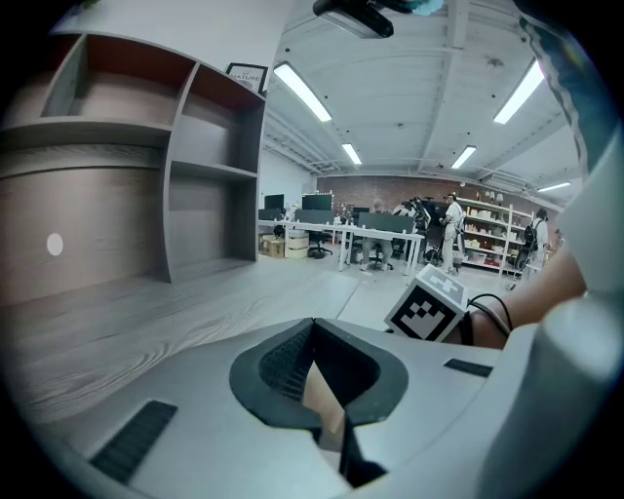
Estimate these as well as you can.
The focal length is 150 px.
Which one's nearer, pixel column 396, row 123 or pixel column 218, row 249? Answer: Pixel column 218, row 249
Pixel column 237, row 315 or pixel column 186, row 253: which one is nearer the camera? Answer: Pixel column 237, row 315
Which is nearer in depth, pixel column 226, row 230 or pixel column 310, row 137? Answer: Pixel column 226, row 230
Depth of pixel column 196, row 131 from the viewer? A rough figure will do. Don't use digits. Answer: Thirty-two centimetres
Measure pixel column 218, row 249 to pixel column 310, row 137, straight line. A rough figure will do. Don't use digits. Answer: Three hundred eighty-seven centimetres
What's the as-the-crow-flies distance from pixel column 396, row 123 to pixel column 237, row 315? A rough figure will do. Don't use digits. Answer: Three hundred seventy-four centimetres
